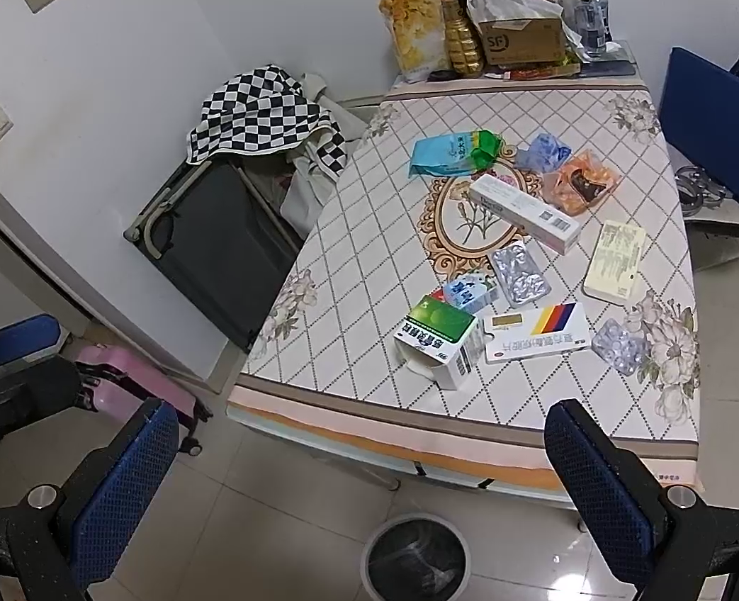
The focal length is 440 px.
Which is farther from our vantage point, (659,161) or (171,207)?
(171,207)

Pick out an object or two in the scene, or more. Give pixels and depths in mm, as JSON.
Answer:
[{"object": "orange wrapper", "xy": [582, 183], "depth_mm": 656}, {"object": "blue-green packet", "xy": [454, 152], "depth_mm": 835}, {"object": "table", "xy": [365, 249], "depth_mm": 803}, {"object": "long white box", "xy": [525, 212], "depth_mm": 686}, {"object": "green-topped box", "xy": [434, 339], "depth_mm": 555}, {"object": "round bin", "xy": [416, 565], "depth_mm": 1039}]

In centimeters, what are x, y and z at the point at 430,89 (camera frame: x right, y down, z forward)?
(16.6, -56.0, 106.9)

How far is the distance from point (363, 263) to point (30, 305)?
91.29 inches

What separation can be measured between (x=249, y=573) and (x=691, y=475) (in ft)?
4.269

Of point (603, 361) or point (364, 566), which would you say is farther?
point (364, 566)

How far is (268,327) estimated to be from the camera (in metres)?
0.776

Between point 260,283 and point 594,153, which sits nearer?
point 594,153

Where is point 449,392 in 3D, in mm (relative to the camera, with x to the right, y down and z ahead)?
(110, 127, 590)

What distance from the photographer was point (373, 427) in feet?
1.956

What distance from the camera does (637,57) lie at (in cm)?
97.3

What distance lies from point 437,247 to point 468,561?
681mm

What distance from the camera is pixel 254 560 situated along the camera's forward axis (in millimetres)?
1223

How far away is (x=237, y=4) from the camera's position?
125.4 centimetres

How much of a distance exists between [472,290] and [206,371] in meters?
1.319

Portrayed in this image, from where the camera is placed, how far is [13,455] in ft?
6.123

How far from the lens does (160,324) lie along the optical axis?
4.676ft

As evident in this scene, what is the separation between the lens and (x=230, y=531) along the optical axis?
1305 millimetres
